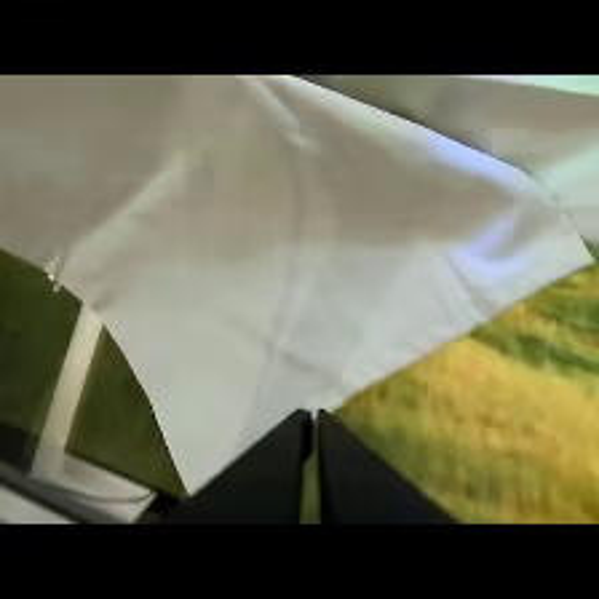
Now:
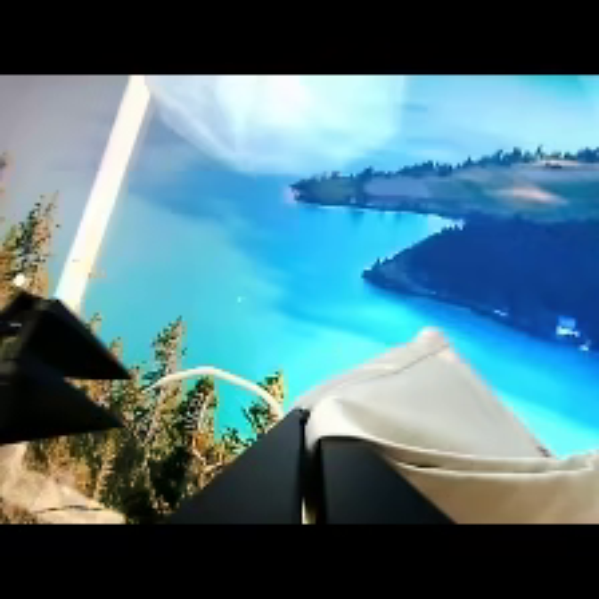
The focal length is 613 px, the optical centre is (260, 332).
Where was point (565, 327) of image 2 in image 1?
out of view
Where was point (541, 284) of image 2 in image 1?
out of view
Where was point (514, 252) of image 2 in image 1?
out of view
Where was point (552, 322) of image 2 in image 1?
out of view
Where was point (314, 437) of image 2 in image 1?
moved
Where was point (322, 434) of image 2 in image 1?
moved
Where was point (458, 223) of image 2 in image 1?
out of view
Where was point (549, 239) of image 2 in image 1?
out of view
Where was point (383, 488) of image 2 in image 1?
on the gripper
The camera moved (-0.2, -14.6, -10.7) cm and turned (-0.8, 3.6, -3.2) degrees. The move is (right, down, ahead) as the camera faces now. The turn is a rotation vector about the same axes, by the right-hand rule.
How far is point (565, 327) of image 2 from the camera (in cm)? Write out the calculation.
Match in image 1: out of view, so can't triangulate
Depth by eye ~ 44.7 cm
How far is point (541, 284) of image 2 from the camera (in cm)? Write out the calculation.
Match in image 1: out of view, so can't triangulate
Depth by eye ~ 45.8 cm
